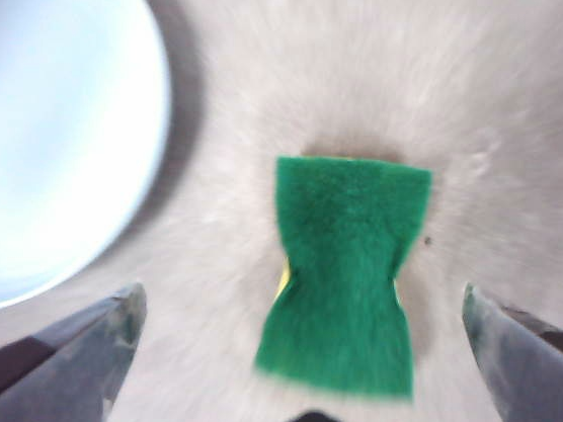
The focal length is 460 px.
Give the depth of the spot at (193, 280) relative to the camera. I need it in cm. 23 centimetres
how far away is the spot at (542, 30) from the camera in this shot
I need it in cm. 21 centimetres
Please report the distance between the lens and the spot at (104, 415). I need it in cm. 5 centimetres
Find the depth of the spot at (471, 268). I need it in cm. 21 centimetres
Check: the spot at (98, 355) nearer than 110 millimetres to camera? yes
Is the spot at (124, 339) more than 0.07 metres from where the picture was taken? yes
